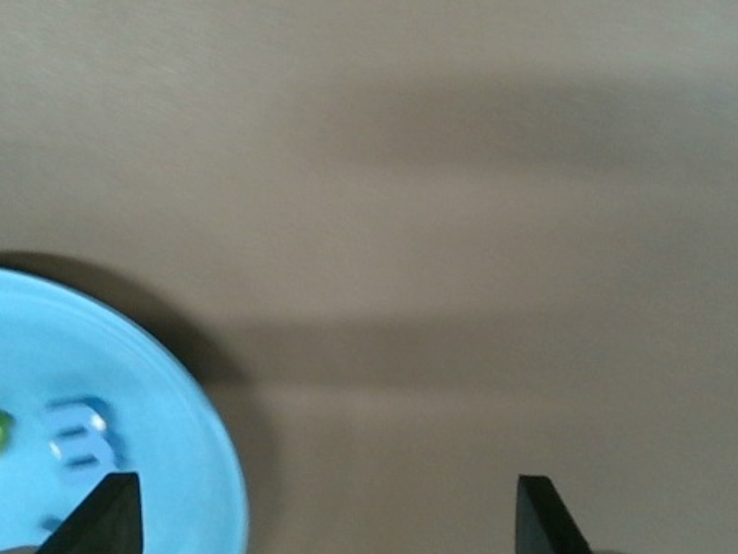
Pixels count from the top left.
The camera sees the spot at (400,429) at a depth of 27.2cm.
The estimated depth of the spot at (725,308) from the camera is 26.2cm.
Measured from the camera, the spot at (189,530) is 27.3cm away.
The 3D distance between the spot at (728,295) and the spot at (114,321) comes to 24.1cm.
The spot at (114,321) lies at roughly 22.4cm from the camera.
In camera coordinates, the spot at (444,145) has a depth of 23.8cm.
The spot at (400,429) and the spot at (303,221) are 9.9cm apart.
